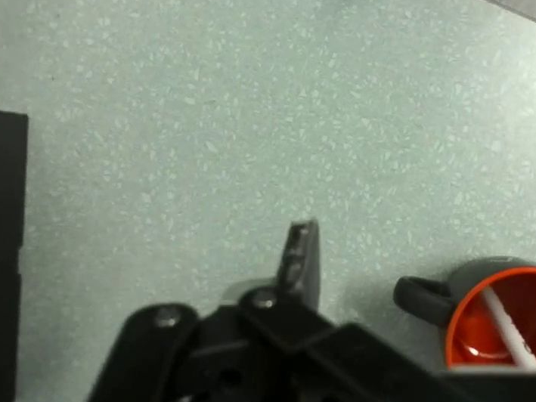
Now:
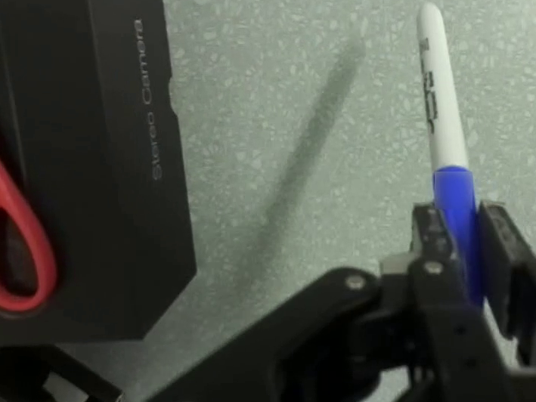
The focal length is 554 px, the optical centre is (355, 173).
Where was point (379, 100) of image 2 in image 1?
[176, 278]
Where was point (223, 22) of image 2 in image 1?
[67, 210]
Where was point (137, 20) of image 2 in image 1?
out of view
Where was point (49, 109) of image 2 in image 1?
out of view
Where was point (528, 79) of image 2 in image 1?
hidden
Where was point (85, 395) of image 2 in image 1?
out of view
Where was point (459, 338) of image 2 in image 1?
on the gripper
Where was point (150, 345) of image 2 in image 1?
out of view
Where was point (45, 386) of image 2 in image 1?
out of view
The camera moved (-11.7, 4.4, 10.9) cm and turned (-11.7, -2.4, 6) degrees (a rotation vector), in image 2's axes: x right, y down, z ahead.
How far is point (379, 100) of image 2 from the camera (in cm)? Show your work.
Match in image 1: (176, 278)
Lens distortion: small
Without the rotation = (176, 278) rotated by (11.7, 2.4, -6) degrees = (210, 180)
Disparity in x = 210 - 379 = -169 px
Pixels from centre = 210 - 355 = -145 px
Depth = (focal length · move right - pixels from centre · move ahead) / disparity = (554 · (-11.7) - (-145) · 10.9) / (-169) = (-6481.8 - (-1580.5)) / (-169) = -4901.3 / (-169) = 29.0 cm
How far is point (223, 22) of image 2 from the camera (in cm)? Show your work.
Match in image 1: (67, 210)
Lens distortion: small
Without the rotation = (67, 210) rotated by (11.7, 2.4, -6) degrees = (95, 125)
Disparity in x = 95 - 223 = -128 px
Pixels from centre = 95 - 355 = -260 px
Depth = (focal length · move right - pixels from centre · move ahead) / disparity = (554 · (-11.7) - (-260) · 10.9) / (-128) = (-6481.8 - (-2834)) / (-128) = -3647.8 / (-128) = 28.5 cm
